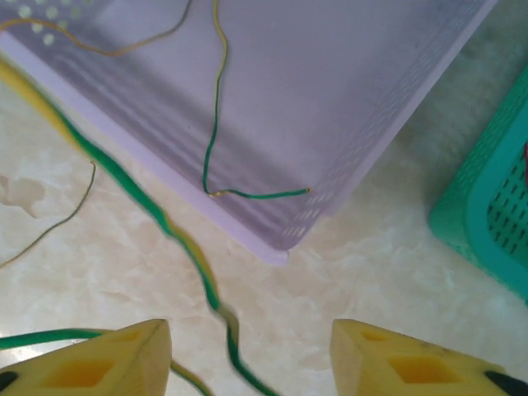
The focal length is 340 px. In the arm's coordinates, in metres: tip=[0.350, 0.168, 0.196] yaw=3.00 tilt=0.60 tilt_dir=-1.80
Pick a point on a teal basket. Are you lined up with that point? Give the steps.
Teal basket: pixel (480, 215)
Going straight down, the gripper lands at: (234, 283)
Offset right in the picture ~ 0.133 m
Offset up in the picture ~ 0.043 m
Picture right, in the arm's axes = (cos(yaw), sin(yaw)) = (cos(3.00), sin(3.00)) = (-0.990, 0.141)
Picture up, in the arm's axes = (-sin(yaw), cos(yaw)) = (-0.141, -0.990)
Move = offset right * picture right + offset up * picture up = 0.133 * (-0.990, 0.141) + 0.043 * (-0.141, -0.990) = (-0.138, -0.024) m
Goal = tip + move = (0.350, 0.168) + (-0.138, -0.024) = (0.212, 0.144) m
Distance to move = sqrt((-0.138)**2 + (-0.024)**2) = 0.140 m
Lined up (within 0.02 m)? 0.140 >= 0.02, so no
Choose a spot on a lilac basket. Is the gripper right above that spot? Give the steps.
Lilac basket: pixel (329, 72)
Going straight down, the gripper lands at: (234, 283)
Offset right in the picture ~ 0.082 m
Offset up in the picture ~ 0.181 m
Picture right, in the arm's axes = (cos(yaw), sin(yaw)) = (cos(3.00), sin(3.00)) = (-0.990, 0.141)
Picture up, in the arm's axes = (-sin(yaw), cos(yaw)) = (-0.141, -0.990)
Move = offset right * picture right + offset up * picture up = 0.082 * (-0.990, 0.141) + 0.181 * (-0.141, -0.990) = (-0.107, -0.168) m
Goal = tip + move = (0.350, 0.168) + (-0.107, -0.168) = (0.243, 0.000) m
Distance to move = sqrt((-0.107)**2 + (-0.168)**2) = 0.199 m
Lined up (within 0.02 m)? 0.199 >= 0.02, so no
